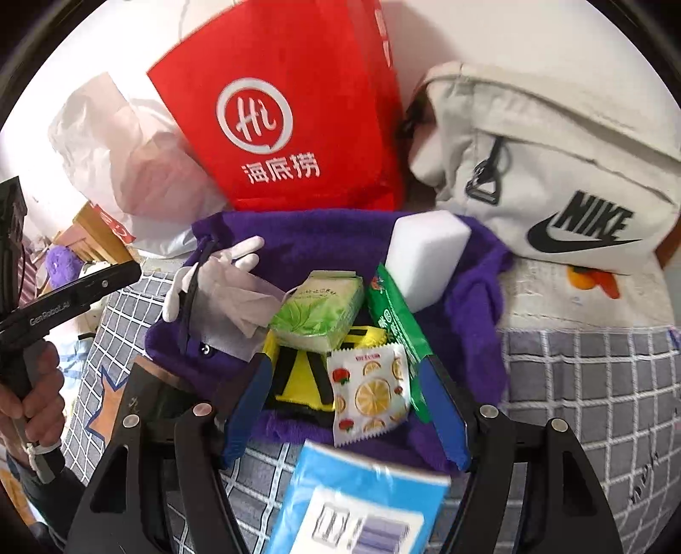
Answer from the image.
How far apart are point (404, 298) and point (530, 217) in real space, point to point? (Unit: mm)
Straight line: 138 millimeters.
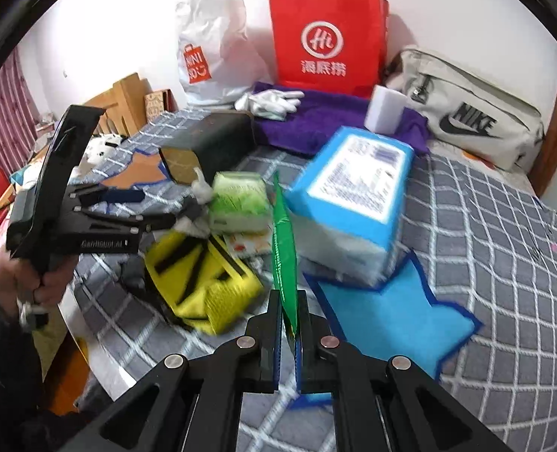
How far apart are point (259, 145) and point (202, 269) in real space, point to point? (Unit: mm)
Straight line: 225 millimeters.
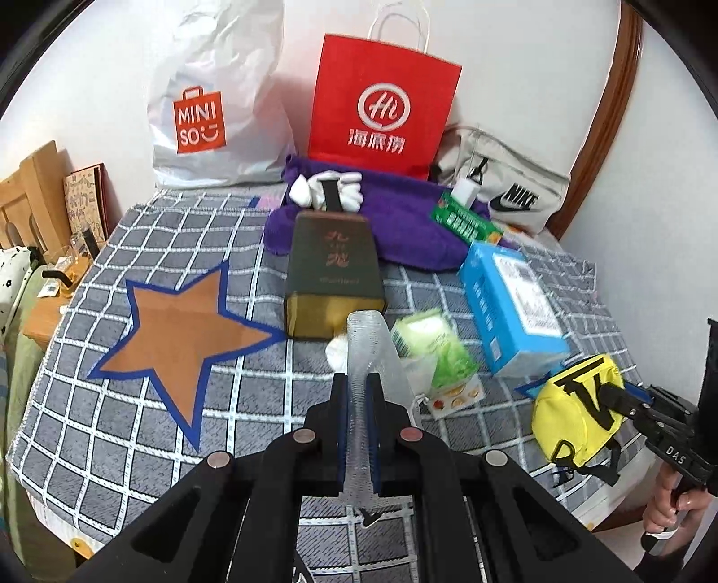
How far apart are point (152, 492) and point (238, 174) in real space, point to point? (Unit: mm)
Straight line: 418 millimeters.
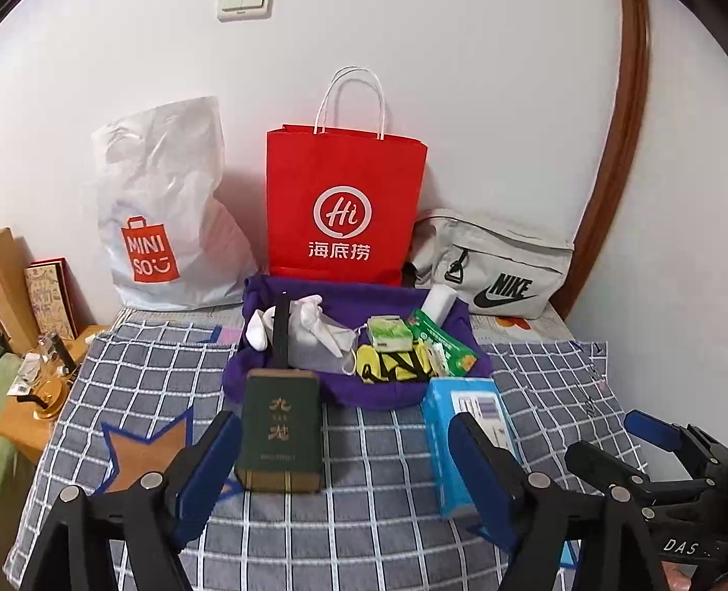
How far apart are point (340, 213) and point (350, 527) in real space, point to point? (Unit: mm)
Straight line: 407 millimeters.
